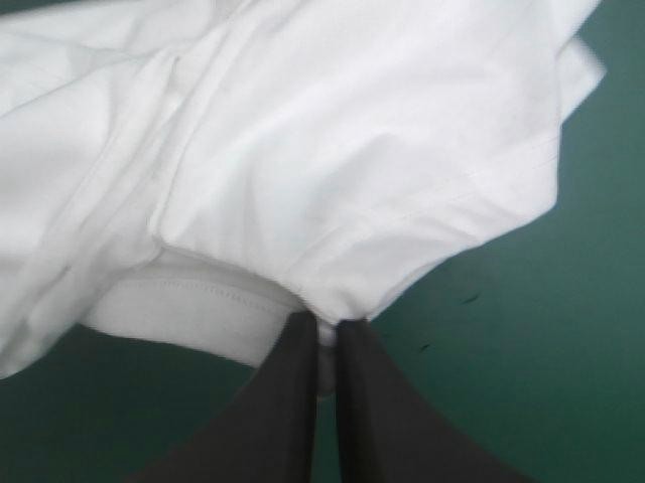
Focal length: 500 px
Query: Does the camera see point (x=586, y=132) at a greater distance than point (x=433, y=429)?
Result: Yes.
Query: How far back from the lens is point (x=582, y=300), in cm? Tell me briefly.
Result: 23.2 centimetres, roughly.
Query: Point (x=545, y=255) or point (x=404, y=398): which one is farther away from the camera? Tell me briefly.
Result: Point (x=545, y=255) is farther.
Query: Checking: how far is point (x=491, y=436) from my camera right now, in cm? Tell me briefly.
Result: Maybe 24.8 centimetres.
